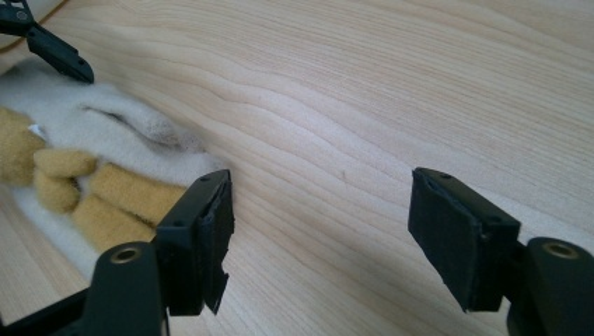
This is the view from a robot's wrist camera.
[request] Is point (514,60) set back farther from the camera than point (360,275)?
[reply] Yes.
[request] Give me the range from the camera to point (275,91). (Unit: centimetres) Reply in plain English.
[reply] From the viewpoint of this photo, point (275,91) is 19.0 centimetres away.
[request] Please give distance of point (360,275) from point (275,91). (Unit: centimetres) Reply in plain English.
[reply] The Euclidean distance from point (360,275) to point (275,91) measures 11.8 centimetres.
[request] Looking at this photo, what's the depth of point (227,268) in centimetres? Reply in plain English.
[reply] The camera is separated from point (227,268) by 14.9 centimetres.
[request] From the camera, how far is point (160,198) in centimetres? Reply in plain English.
[reply] Along the camera's viewing axis, point (160,198) is 14.8 centimetres out.
[request] How far into the scene is point (555,94), counting from the camera in centimetres? Reply in plain English.
[reply] The camera is separated from point (555,94) by 14.9 centimetres.
[request] What's the z-distance of point (413,98) from the camera in centimetres? Reply in plain English.
[reply] Along the camera's viewing axis, point (413,98) is 16.6 centimetres out.
